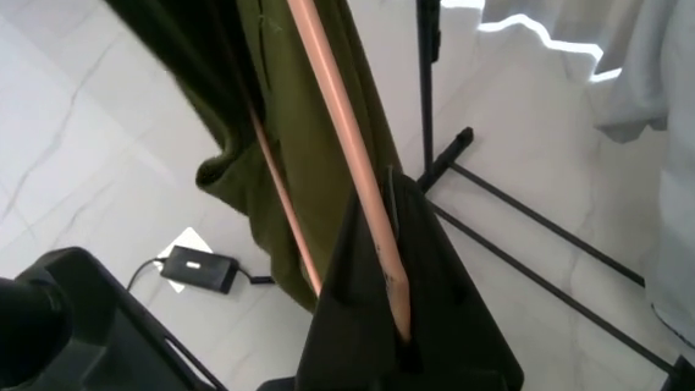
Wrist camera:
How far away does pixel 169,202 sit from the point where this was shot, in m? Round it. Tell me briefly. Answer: Roughly 1.3 m from the viewpoint.
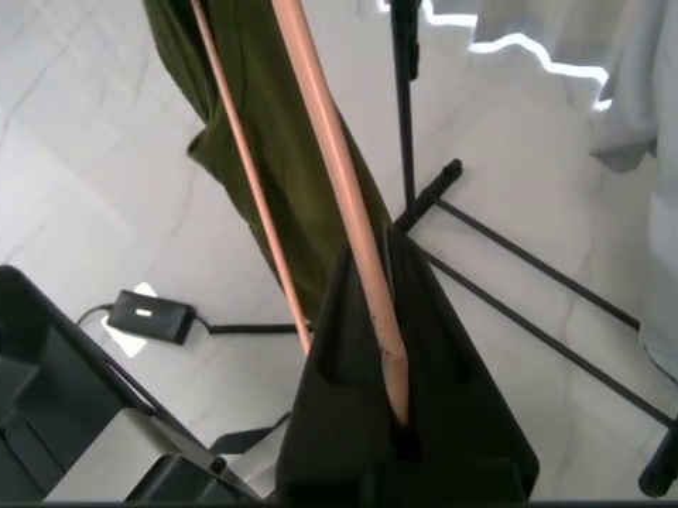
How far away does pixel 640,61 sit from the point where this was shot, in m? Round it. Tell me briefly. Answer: Roughly 0.6 m from the viewpoint.
